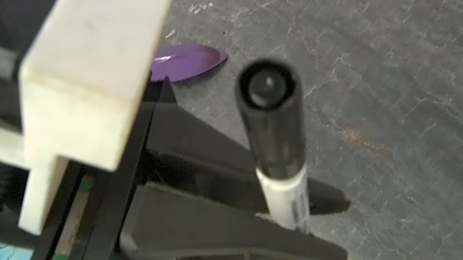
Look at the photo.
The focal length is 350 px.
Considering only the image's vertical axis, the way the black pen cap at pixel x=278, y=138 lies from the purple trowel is down.
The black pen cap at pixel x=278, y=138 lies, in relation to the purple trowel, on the right side of it in the image.
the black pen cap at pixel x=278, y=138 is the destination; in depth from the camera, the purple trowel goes closer
